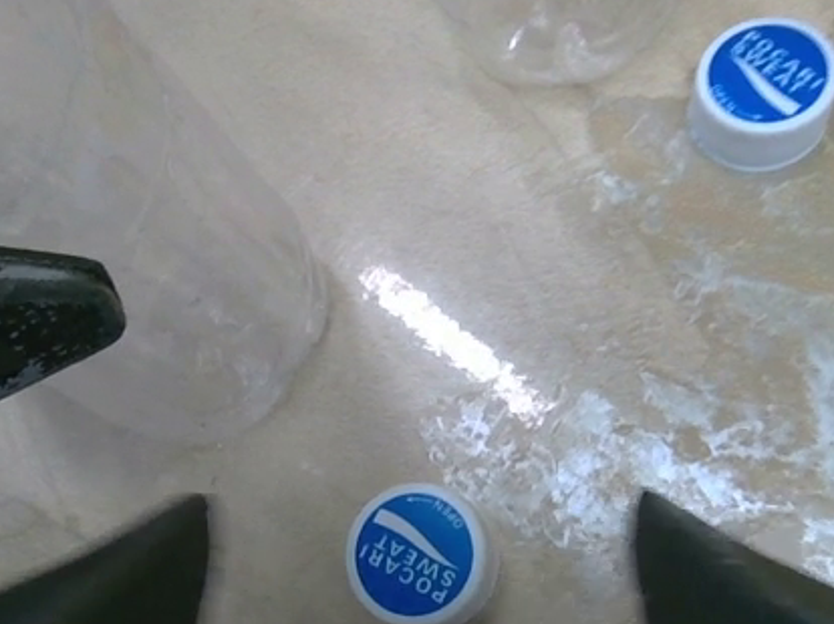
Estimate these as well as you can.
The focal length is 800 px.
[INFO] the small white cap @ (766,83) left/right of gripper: right
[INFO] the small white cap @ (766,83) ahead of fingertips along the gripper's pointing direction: 8.0cm
